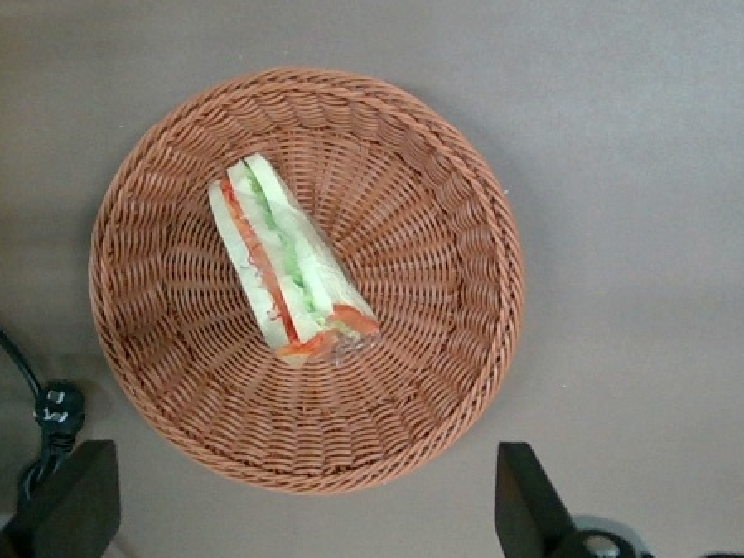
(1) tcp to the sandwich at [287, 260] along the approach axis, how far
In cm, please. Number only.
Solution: 22.6
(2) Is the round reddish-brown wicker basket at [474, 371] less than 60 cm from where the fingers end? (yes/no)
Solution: Yes.
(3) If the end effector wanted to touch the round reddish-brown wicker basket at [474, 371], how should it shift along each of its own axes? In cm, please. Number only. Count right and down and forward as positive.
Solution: 9.1, 7.9, 26.6
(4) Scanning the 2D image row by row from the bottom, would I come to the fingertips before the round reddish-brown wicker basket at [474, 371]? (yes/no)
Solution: Yes.
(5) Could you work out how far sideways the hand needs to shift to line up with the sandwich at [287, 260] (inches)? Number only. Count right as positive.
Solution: -1.2
